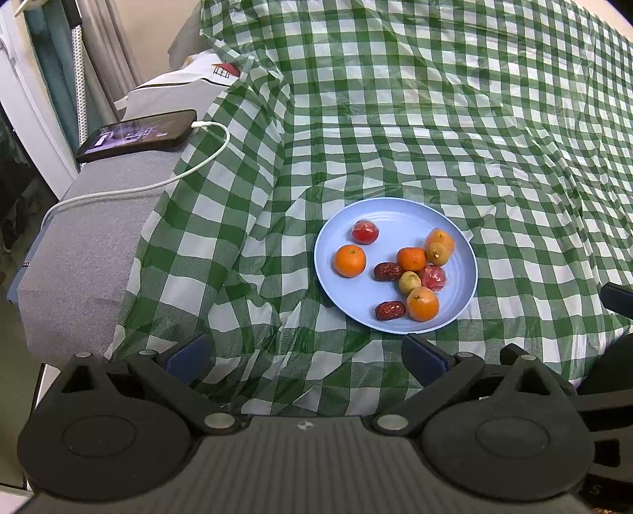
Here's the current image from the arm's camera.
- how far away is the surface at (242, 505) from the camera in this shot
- 3.5 centimeters.
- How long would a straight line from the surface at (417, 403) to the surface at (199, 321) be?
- 19.0 centimeters.
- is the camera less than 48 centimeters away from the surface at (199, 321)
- Yes.
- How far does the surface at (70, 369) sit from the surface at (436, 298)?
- 31.1 centimeters.
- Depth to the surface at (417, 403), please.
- 6.6 centimeters.
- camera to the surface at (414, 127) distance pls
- 53.7 centimeters.
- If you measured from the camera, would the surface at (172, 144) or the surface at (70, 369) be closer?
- The surface at (70, 369).
